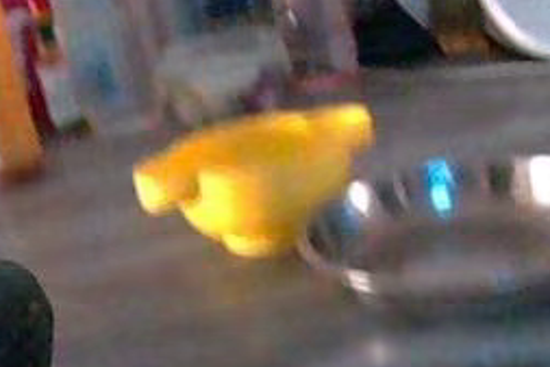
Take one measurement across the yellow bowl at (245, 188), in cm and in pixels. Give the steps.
Actual size: about 11.2 cm
Edge pixels: (144, 209), (348, 168)
Size in pixels = sqrt((348 - 144)^2 + (209 - 168)^2) = 208 px
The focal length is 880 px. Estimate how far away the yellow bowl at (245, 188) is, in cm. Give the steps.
Distance from the camera = focal length * actual size / size in pixels = 880 * 11.2 / 208 = 47.4 cm
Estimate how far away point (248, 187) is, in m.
0.452
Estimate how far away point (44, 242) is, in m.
0.561
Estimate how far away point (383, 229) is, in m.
0.447
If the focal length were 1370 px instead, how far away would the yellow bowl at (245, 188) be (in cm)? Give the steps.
Distance from the camera = focal length * actual size / size in pixels = 1370 * 11.2 / 208 = 73.8 cm
